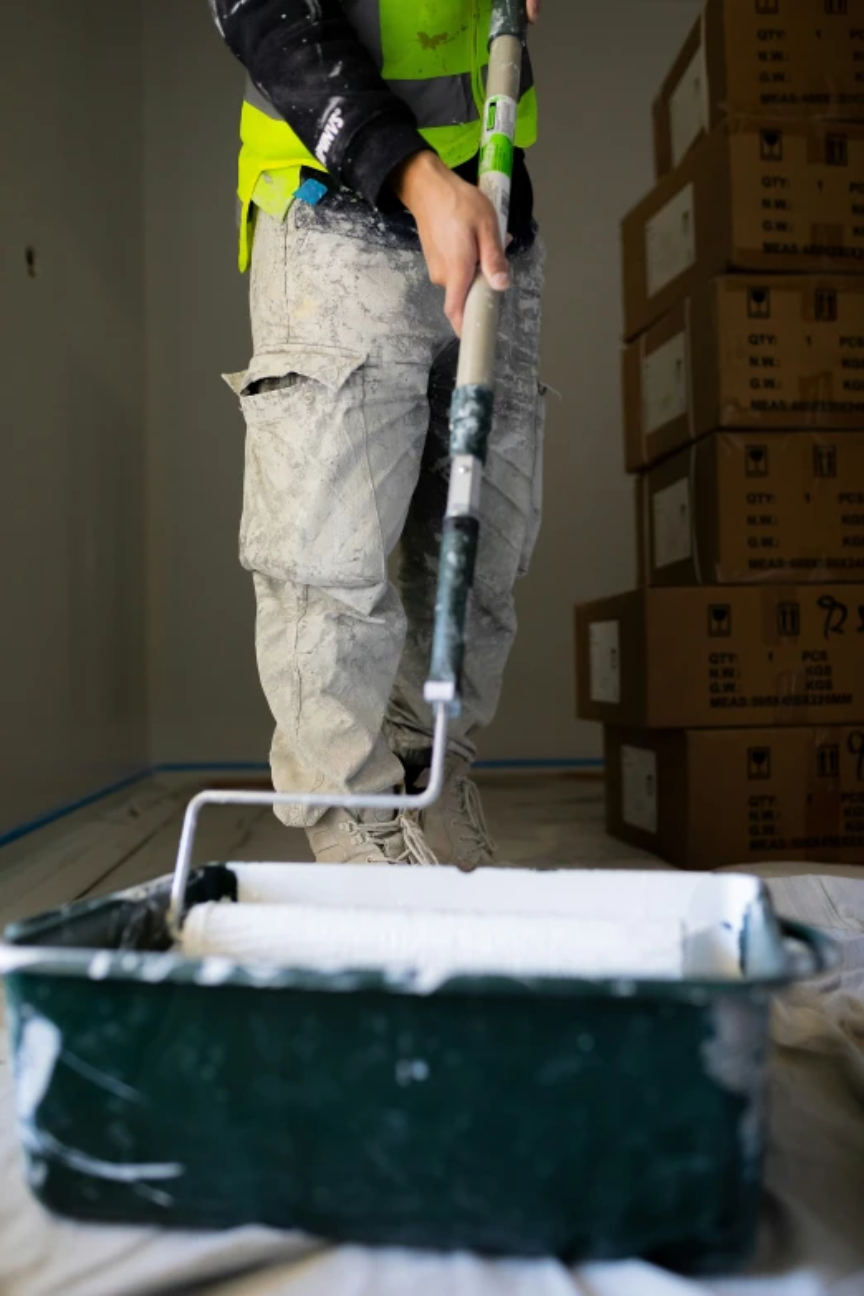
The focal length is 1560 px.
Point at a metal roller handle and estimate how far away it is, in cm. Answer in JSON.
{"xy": [297, 801], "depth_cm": 83.9}
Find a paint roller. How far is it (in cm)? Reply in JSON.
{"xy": [432, 939], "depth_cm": 82.4}
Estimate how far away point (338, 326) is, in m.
1.18
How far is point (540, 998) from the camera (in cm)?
70.8
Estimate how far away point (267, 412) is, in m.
1.19
